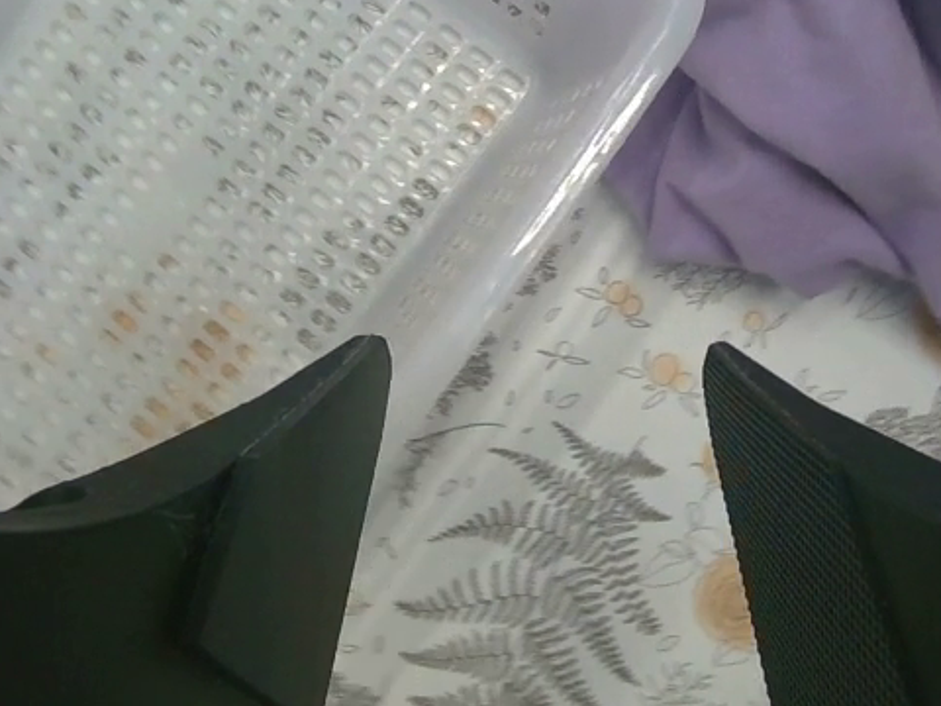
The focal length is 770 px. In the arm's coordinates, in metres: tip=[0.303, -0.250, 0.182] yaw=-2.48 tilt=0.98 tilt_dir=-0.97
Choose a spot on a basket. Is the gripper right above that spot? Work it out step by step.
Basket: at (295, 53)
Spot straight below the gripper: (512, 345)
Gap right in the image ≈ -0.091 m
Gap up in the image ≈ 0.119 m
Image right, in the arm's axes = (cos(yaw), sin(yaw)) = (cos(-2.48), sin(-2.48)) = (-0.789, -0.614)
Image up, in the arm's axes = (-sin(yaw), cos(yaw)) = (0.614, -0.789)
Move = gap right * image right + gap up * image up = -0.091 * (-0.789, -0.614) + 0.119 * (0.614, -0.789) = (0.145, -0.038) m
New position = tip + move = (0.303, -0.250) + (0.145, -0.038) = (0.448, -0.288) m
Distance to move = sqrt(0.145^2 + (-0.038)^2) = 0.150 m
Lined up (within 0.02 m)? 0.150 >= 0.02, so no
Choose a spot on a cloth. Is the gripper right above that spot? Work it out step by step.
Cloth: at (879, 108)
Spot straight below the gripper: (512, 345)
Gap right in the image ≈ 0.109 m
Gap up in the image ≈ 0.072 m
Image right, in the arm's axes = (cos(yaw), sin(yaw)) = (cos(-2.48), sin(-2.48)) = (-0.789, -0.614)
Image up, in the arm's axes = (-sin(yaw), cos(yaw)) = (0.614, -0.789)
Move = gap right * image right + gap up * image up = 0.109 * (-0.789, -0.614) + 0.072 * (0.614, -0.789) = (-0.042, -0.124) m
New position = tip + move = (0.303, -0.250) + (-0.042, -0.124) = (0.261, -0.374) m
Distance to move = sqrt((-0.042)^2 + (-0.124)^2) = 0.131 m
Lined up (within 0.02 m)? 0.131 >= 0.02, so no
